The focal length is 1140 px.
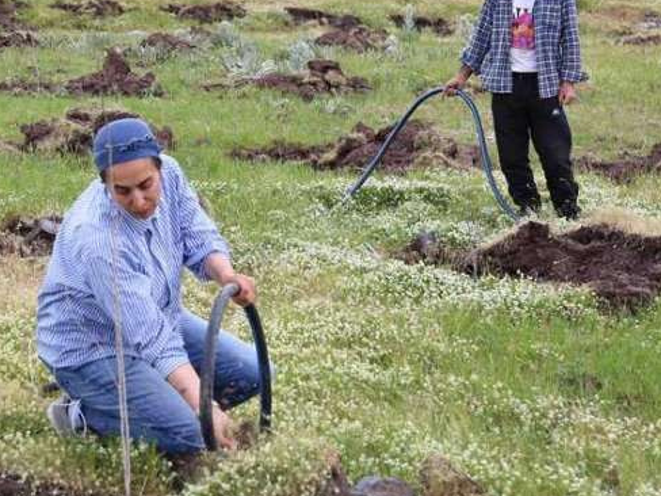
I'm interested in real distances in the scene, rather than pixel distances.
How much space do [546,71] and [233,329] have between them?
16.1 ft

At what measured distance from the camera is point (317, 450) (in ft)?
21.2

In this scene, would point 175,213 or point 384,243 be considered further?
point 384,243

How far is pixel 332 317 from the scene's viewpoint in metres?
10.3

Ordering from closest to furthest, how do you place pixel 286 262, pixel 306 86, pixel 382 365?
pixel 382 365
pixel 286 262
pixel 306 86

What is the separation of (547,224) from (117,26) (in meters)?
20.9

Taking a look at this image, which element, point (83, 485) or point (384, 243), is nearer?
point (83, 485)

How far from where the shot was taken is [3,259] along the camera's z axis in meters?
12.0

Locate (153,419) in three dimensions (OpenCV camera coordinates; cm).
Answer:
(-106, 103, 683)

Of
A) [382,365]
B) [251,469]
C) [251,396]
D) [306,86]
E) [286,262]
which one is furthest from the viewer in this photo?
[306,86]

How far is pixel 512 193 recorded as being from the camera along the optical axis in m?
14.0

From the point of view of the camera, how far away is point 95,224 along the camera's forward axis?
6.60m

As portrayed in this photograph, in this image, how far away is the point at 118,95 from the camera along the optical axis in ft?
72.0

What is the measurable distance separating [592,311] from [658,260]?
1665 millimetres

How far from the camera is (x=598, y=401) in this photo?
8.94 m

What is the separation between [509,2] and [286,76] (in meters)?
10.9

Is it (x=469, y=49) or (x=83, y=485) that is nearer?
(x=83, y=485)

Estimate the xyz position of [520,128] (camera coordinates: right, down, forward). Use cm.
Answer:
(219, -139, 1340)

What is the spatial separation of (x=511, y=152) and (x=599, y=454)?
621 centimetres

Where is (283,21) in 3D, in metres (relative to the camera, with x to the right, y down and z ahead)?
(-1.31, -6.37, 31.91)

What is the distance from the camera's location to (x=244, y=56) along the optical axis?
998 inches

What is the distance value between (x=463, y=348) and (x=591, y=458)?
6.66 feet

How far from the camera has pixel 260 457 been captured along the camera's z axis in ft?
21.1
